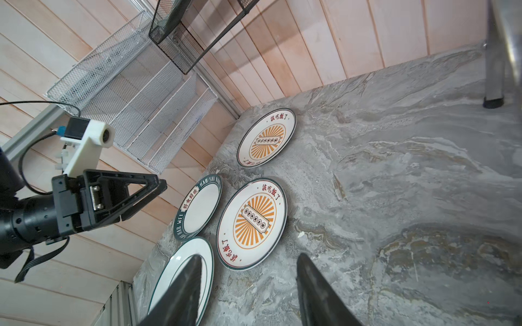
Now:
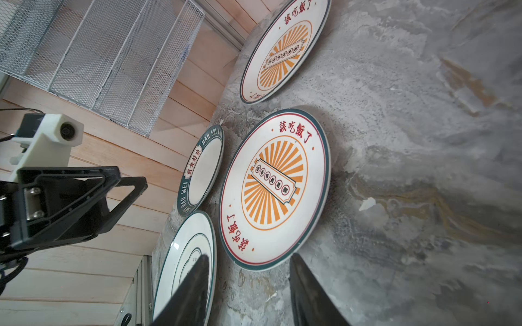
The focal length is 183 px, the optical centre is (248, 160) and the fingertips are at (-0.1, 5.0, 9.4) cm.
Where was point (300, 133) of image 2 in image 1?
[274, 193]
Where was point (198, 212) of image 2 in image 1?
[196, 238]
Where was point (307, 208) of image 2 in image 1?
[274, 235]
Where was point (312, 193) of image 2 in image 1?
[277, 227]
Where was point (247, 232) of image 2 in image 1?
[236, 250]
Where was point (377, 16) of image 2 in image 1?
[315, 141]
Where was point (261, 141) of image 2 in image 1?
[250, 193]
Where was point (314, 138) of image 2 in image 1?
[281, 198]
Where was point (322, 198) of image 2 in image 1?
[281, 230]
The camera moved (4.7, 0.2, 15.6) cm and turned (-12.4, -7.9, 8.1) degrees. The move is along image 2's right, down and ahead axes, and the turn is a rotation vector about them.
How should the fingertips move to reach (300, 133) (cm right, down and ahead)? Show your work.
Same point in image 1: (274, 193)
Lens distortion: small, but non-square pixels can throw off triangulation
Estimated depth ≈ 20.7 cm
Right of the camera ≈ 5.9 cm
Down from the camera ≈ -2.9 cm
Offset = (right, down, depth) - fingertips = (5.9, -2.9, 20.7) - (-0.1, 5.0, 9.4) = (6.0, -7.9, 11.3) cm
Is that point where the fingertips would close? no
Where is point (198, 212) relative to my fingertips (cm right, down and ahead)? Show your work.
Same point in image 1: (196, 238)
Lens distortion: small
With the camera's turn undone = (196, 238) rotated by (12.4, 7.9, -8.1) degrees = (233, 197)
Disparity in x = 233 - 198 = 35 px
Pixels from centre = 233 - 248 = -15 px
Depth = (focal length · move right - pixels from centre · move ahead) / disparity = (183 · 4.7 - (-15) · 15.6) / 35 = (860.1 - (-234)) / 35 = 1094.1 / 35 = 31.3 cm
Right of the camera ≈ -8.6 cm
Down from the camera ≈ 8.5 cm
Offset = (right, down, depth) - fingertips = (-8.6, 8.5, 31.3) - (-0.1, 5.0, 9.4) = (-8.5, 3.5, 21.9) cm
Is that point where the fingertips would close? no
